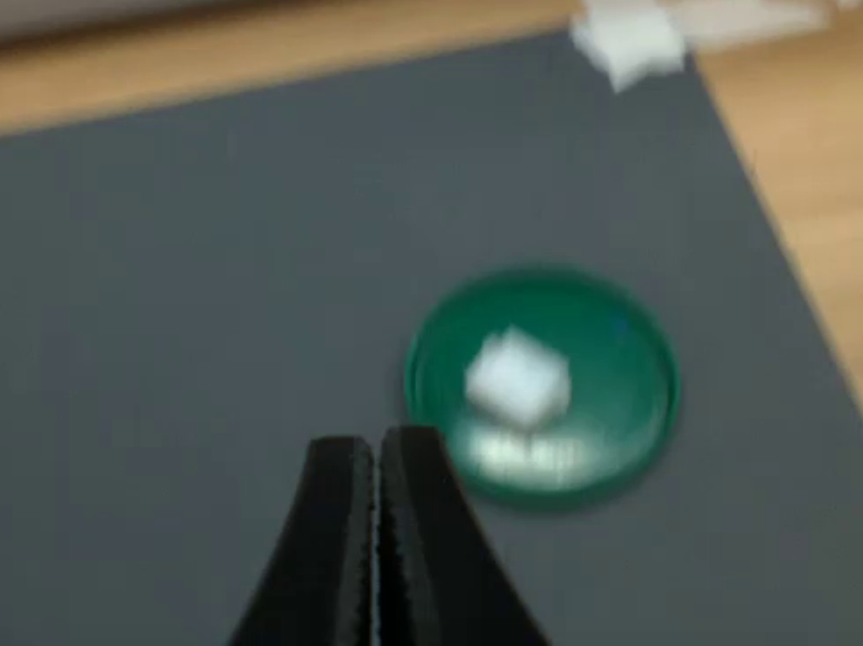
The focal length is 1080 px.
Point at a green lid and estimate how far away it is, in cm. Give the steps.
Location: (622, 348)
Opposite edges: (463, 288), (627, 482)
Size in pixels = √((627 − 463)² + (482 − 288)²) = 254 px
True size ≈ 8.3 cm
Distance = focal length × true size ÷ size in pixels = 1080 × 8.3 ÷ 254 = 35.3 cm
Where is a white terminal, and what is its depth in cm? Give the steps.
Location: (519, 378)
Opposite edges: (476, 356), (566, 409)
Size in pixels = √((566 − 476)² + (409 − 356)²) = 104 px
True size ≈ 3.2 cm
Distance = focal length × true size ÷ size in pixels = 1080 × 3.2 ÷ 104 = 33.2 cm
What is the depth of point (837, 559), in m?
0.293
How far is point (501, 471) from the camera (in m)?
0.325
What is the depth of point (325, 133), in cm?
43.6
